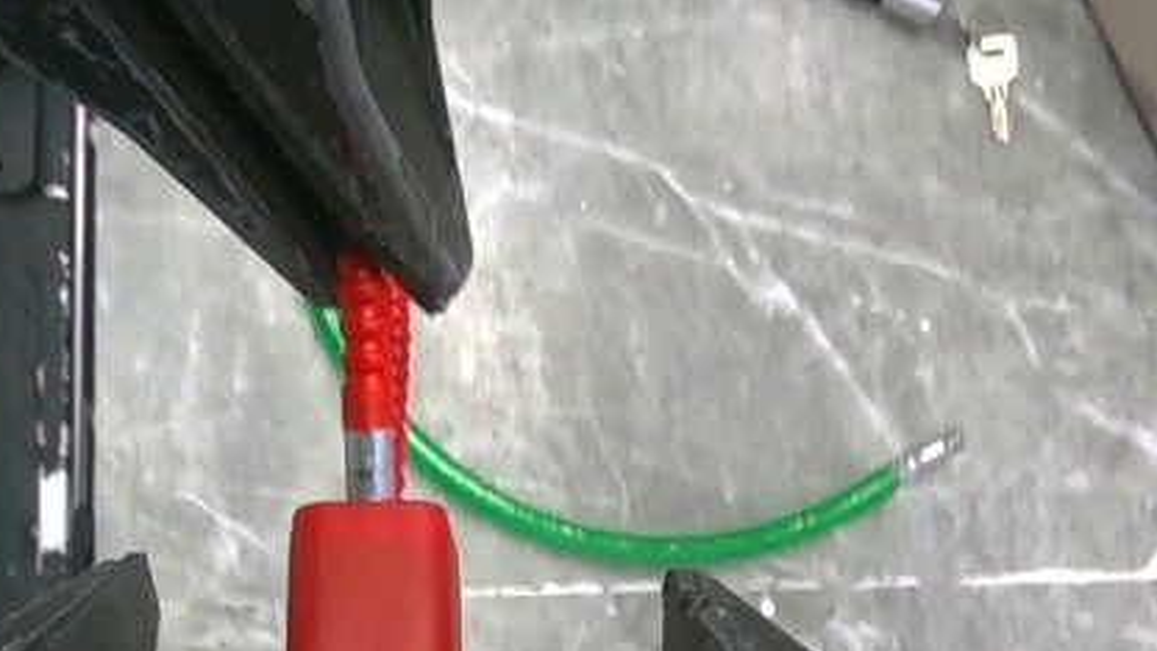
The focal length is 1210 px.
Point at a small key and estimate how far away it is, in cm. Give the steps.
Position in the image: (994, 65)
Endpoints: (994, 34), (994, 137)
Size in pixels = 137 − 34 = 103 px
Real size ≈ 4.1 cm
Depth = focal length × real size / size in pixels = 1210 × 4.1 / 103 = 48.2 cm
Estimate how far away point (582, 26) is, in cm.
47.3
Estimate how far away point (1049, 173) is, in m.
0.483
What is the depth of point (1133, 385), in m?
0.481
